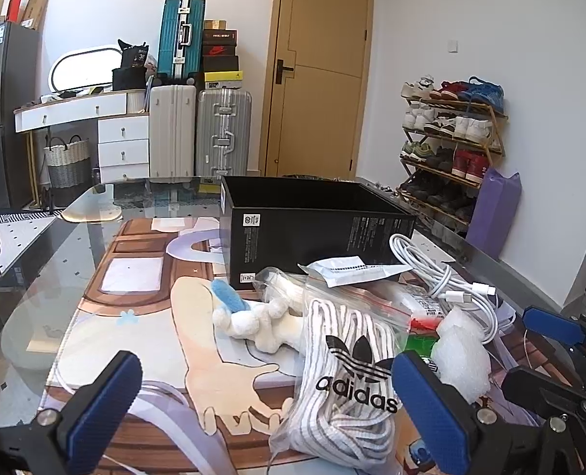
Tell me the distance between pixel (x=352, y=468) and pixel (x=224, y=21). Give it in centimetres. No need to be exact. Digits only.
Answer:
235
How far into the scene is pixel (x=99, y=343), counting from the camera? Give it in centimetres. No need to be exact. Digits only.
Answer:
16
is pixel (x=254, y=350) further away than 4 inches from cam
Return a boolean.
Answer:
true
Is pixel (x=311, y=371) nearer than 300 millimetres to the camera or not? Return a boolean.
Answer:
true
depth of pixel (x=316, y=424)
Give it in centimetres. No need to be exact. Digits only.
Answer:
11
